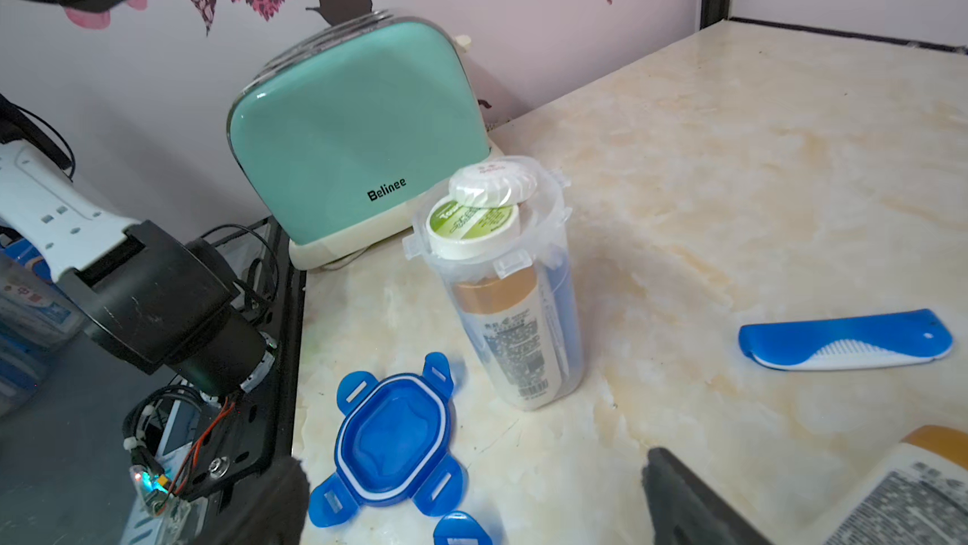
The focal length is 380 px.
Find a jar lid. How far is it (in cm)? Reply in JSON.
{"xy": [490, 184], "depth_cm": 18.3}
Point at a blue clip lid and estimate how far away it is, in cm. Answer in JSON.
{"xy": [396, 463], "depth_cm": 26.0}
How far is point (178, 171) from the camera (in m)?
0.55
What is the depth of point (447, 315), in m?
0.34
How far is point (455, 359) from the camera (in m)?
0.31
